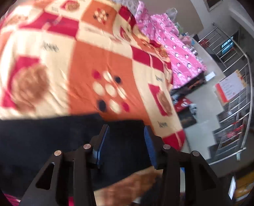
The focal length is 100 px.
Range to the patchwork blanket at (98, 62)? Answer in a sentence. Seen from the camera, the patchwork blanket at (98, 62) lies at a depth of 30.7 cm.
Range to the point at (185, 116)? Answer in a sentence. Seen from the camera, the point at (185, 116) lies at a depth of 152.7 cm.
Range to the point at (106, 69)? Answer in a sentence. Seen from the camera, the point at (106, 69) lies at a depth of 32.1 cm.
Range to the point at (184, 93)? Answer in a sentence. Seen from the camera, the point at (184, 93) lies at a depth of 147.1 cm.
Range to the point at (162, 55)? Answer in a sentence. Seen from the camera, the point at (162, 55) lies at a depth of 98.1 cm.
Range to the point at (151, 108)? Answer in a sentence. Seen from the camera, the point at (151, 108) lies at a depth of 37.7 cm.
